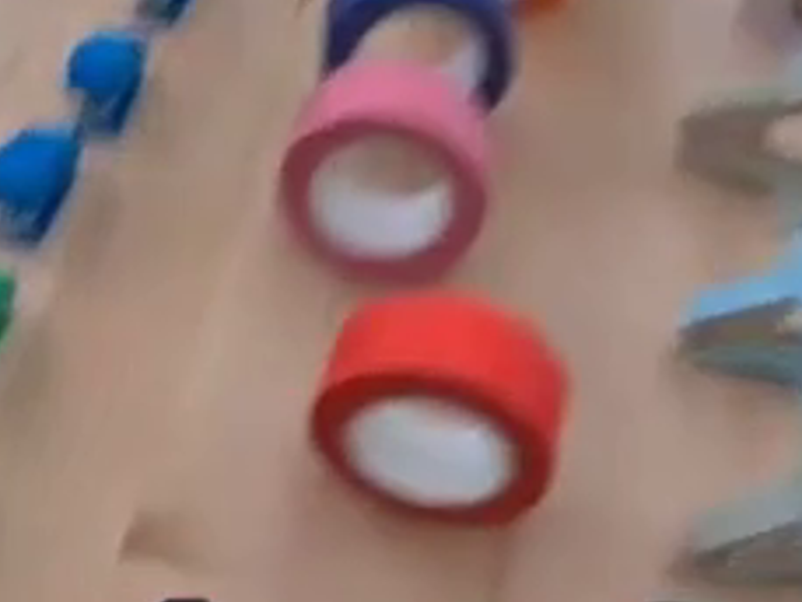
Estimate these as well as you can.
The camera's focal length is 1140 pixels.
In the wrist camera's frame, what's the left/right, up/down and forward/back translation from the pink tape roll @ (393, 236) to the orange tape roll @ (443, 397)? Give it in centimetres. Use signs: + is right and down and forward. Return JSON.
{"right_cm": 0.7, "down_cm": 5.2, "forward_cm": -7.9}
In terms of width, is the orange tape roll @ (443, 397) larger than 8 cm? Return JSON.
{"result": false}
